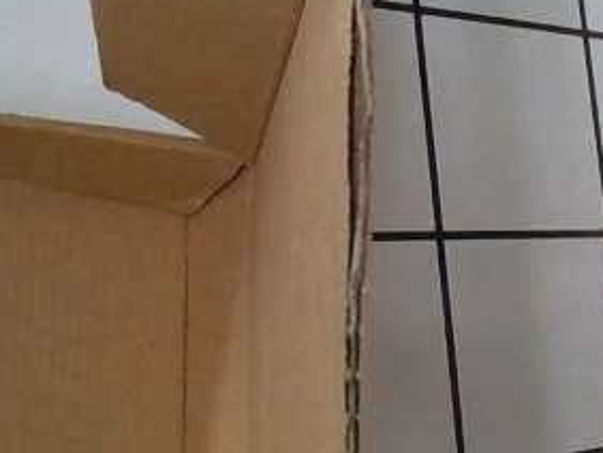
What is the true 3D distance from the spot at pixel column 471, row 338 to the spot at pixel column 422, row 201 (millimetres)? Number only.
61

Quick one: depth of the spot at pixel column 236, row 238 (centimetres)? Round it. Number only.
28

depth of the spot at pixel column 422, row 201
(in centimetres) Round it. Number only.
35

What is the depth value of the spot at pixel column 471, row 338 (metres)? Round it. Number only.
0.35

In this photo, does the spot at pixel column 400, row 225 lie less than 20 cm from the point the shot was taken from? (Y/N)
N

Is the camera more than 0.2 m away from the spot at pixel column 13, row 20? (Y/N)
Y

